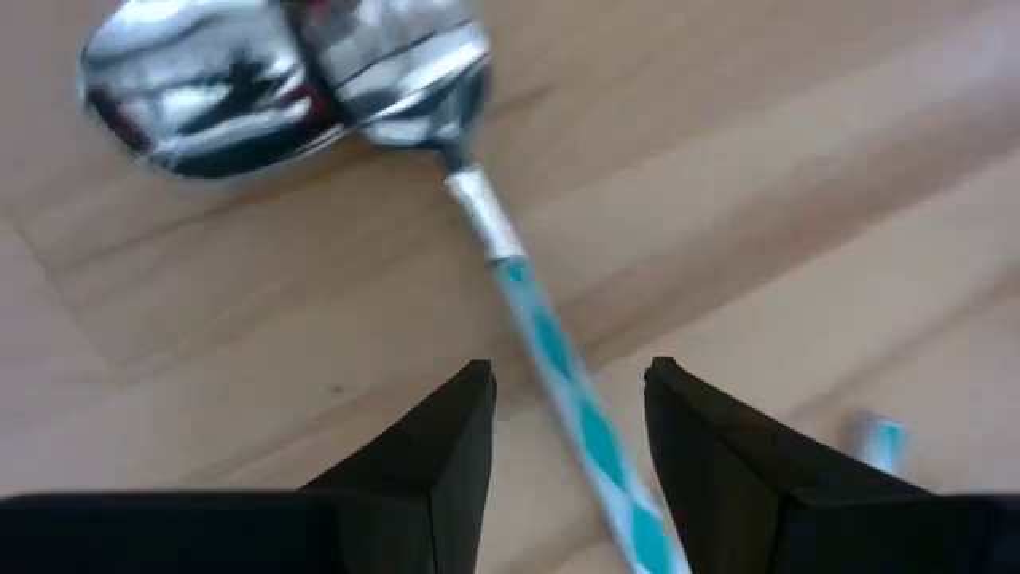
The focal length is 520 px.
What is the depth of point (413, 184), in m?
0.12
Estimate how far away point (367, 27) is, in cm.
9.6
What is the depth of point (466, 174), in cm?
11.5
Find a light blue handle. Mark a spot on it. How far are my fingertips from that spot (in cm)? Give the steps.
Where the fingertips would meet: at (563, 378), depth ≈ 10.9 cm
Light blue handle: at (571, 399), depth ≈ 12.9 cm
Forward = object depth − fingertip depth = 12.9 − 10.9 = 2.0 cm
Right of the fingertips ≈ 0.4 cm
Down from the fingertips ≈ 0.9 cm
Straight-line distance = √(forward² + right² + down²) = √(2.0² + 0.4² + 0.9²) = 2.2 cm
